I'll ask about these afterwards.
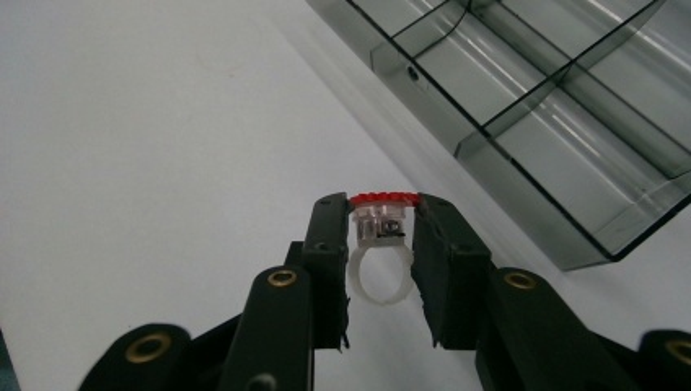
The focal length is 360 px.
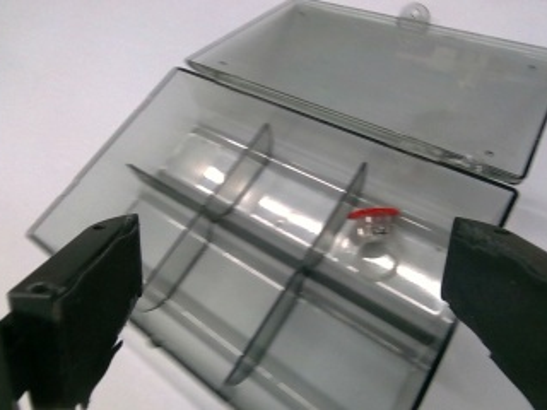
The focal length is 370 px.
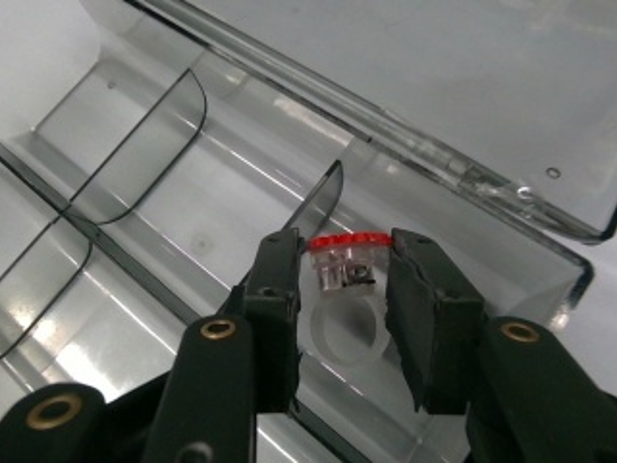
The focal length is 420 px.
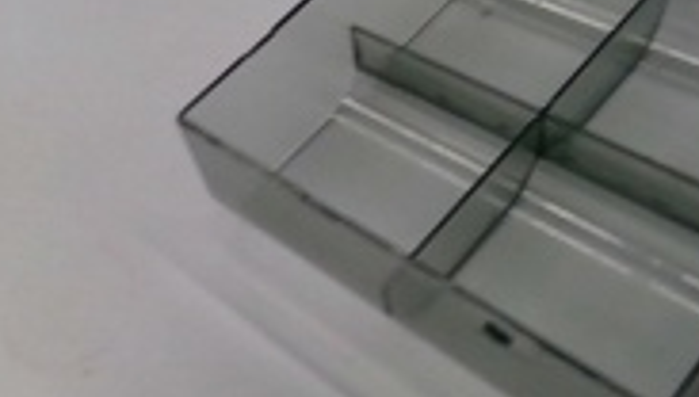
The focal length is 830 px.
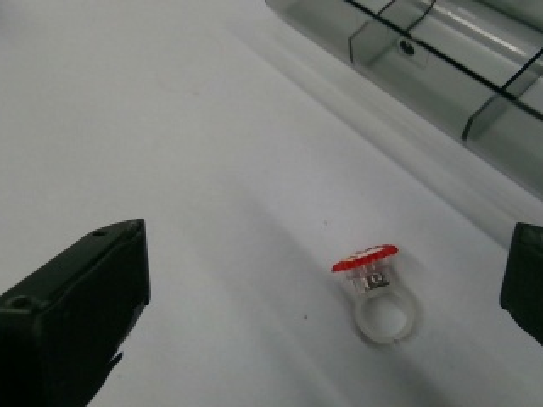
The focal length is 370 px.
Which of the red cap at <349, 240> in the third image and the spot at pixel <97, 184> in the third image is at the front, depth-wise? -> the red cap at <349, 240> in the third image
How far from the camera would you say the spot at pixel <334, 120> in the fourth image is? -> about 24.7cm
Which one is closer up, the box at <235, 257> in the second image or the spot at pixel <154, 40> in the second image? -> the box at <235, 257> in the second image
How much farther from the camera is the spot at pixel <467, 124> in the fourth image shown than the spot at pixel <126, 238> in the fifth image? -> 16.1cm
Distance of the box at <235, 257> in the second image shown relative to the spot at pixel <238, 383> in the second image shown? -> about 6.1cm
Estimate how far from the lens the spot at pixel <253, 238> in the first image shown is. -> about 16.5cm
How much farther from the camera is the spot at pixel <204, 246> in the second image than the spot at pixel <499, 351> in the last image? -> 8.6cm
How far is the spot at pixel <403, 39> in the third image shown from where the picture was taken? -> about 15.0cm
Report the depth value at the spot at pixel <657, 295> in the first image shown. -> about 13.6cm
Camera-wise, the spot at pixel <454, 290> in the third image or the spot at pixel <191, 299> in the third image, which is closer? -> the spot at pixel <454, 290> in the third image
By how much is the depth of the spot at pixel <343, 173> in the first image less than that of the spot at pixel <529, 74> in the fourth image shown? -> 7.9cm
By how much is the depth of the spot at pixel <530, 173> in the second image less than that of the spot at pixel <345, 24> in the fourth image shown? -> 4.2cm
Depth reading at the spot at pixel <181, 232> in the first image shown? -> about 17.1cm
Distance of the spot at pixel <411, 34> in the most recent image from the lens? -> about 16.9cm
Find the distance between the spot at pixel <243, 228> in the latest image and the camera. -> about 15.8cm
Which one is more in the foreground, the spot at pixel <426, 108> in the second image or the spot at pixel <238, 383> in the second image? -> the spot at pixel <238, 383> in the second image
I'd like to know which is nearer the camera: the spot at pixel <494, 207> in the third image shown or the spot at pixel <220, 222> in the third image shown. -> the spot at pixel <494, 207> in the third image shown
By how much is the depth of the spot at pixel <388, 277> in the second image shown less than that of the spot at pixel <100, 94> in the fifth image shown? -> 3.2cm
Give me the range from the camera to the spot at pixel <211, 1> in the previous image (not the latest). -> about 28.7cm
